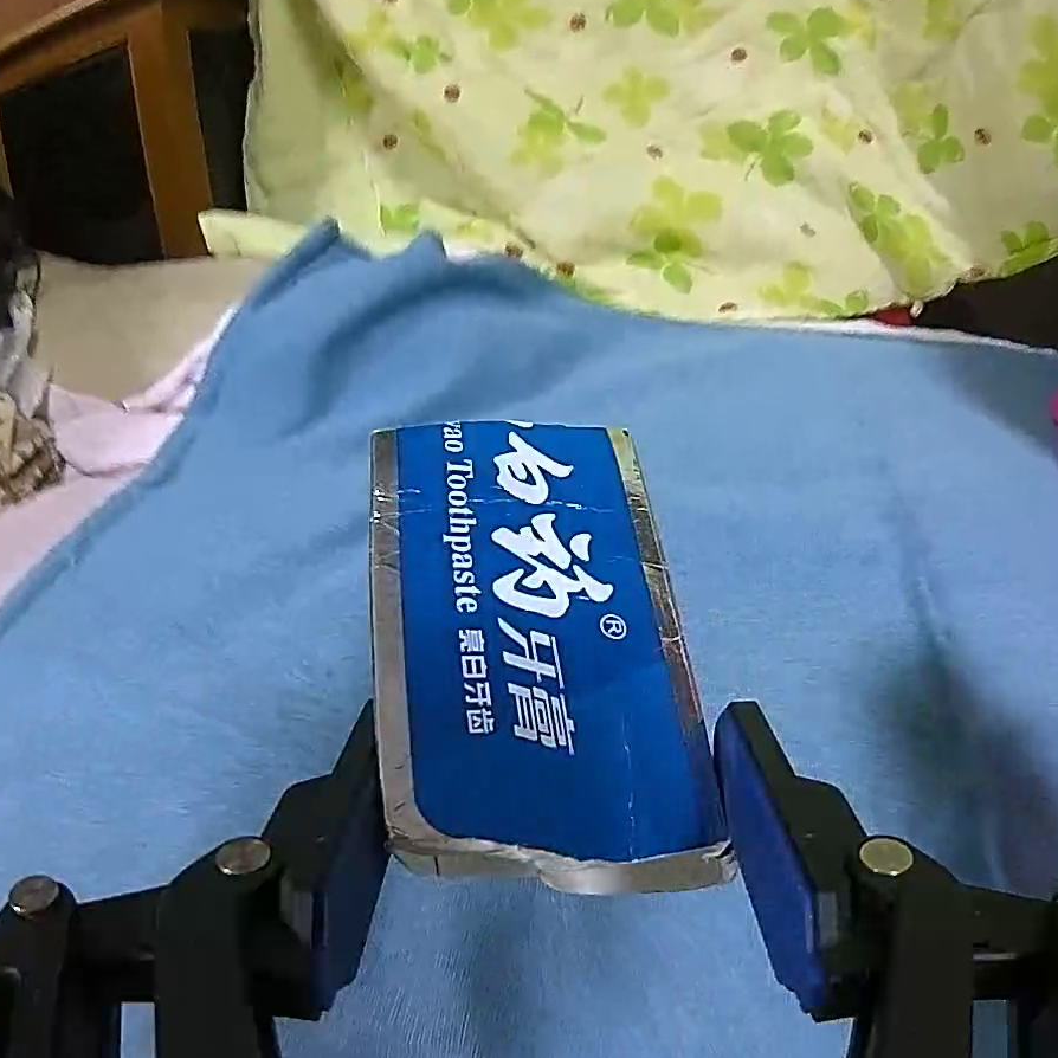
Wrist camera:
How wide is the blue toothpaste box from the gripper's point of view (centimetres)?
Roughly 5.1 centimetres.
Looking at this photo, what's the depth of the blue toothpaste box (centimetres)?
Roughly 11.0 centimetres.
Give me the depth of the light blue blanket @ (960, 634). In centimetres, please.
Roughly 30.0 centimetres.
